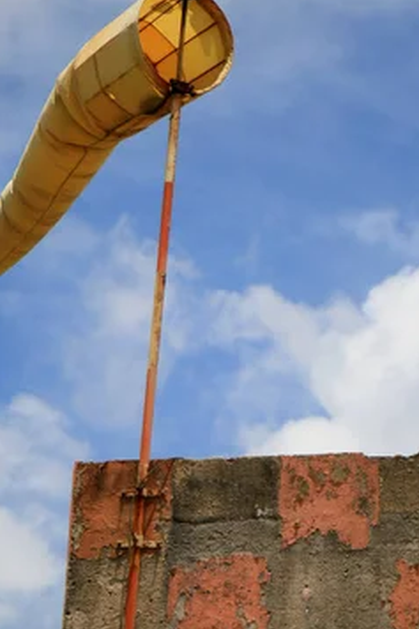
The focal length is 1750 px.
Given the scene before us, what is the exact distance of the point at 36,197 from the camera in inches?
561

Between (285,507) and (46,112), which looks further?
(46,112)

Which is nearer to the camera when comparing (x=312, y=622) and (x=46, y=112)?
(x=312, y=622)

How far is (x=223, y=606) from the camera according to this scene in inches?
414

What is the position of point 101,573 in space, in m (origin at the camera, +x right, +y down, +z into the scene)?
(-0.67, 1.61, 10.89)

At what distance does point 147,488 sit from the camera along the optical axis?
10943 millimetres

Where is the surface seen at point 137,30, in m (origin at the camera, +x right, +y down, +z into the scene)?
(-0.49, -1.92, 11.80)

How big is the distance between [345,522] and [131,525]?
138cm

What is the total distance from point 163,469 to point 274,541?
0.90 metres

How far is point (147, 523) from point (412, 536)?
1.69 meters

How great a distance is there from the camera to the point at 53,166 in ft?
45.0

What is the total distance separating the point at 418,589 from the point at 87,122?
456 cm

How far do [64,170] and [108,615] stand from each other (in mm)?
4241

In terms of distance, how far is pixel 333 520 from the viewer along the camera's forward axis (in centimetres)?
1049

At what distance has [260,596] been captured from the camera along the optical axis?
10.5m

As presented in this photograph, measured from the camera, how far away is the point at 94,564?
10924mm

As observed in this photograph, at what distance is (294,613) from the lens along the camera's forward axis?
408 inches

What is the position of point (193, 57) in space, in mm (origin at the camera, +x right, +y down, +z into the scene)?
(-111, -1801, 12232)

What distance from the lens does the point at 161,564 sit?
1073cm

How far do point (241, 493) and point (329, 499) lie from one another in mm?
572
